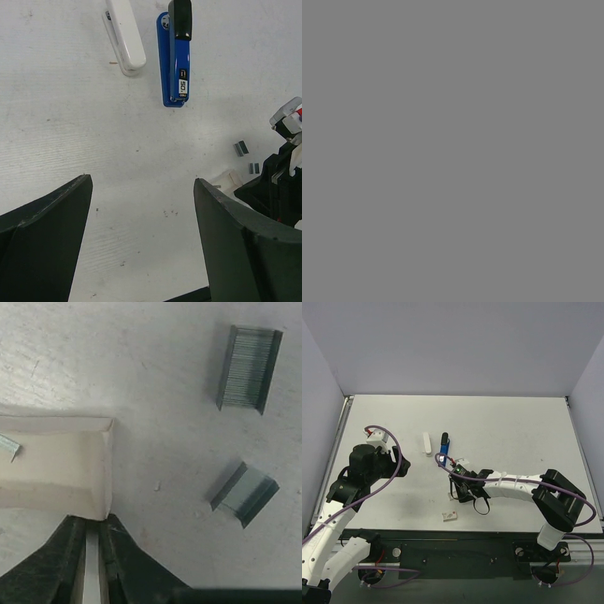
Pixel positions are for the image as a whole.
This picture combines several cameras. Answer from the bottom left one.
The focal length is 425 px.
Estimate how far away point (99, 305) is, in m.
0.122
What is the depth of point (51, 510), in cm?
14.4
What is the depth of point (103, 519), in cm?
14.1
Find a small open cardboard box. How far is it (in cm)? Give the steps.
Location: (40, 486)
Opposite edges: (22, 507), (26, 415)
Size in the image = √((26 - 22)² + (507 - 415)²) = 92 px
Physical size ≈ 3.2 cm
Depth = focal length · physical size / size in the image = 425 · 3.2 / 92 = 14.8 cm
